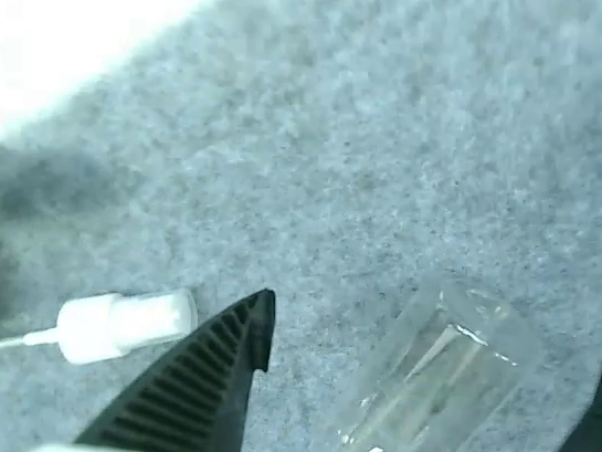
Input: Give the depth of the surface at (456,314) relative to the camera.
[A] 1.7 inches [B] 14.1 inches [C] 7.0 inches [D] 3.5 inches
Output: [C] 7.0 inches
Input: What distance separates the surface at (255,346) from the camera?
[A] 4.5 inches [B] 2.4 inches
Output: [A] 4.5 inches
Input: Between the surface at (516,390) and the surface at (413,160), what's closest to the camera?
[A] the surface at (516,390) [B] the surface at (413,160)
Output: [B] the surface at (413,160)
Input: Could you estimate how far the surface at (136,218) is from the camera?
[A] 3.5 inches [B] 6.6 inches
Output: [B] 6.6 inches
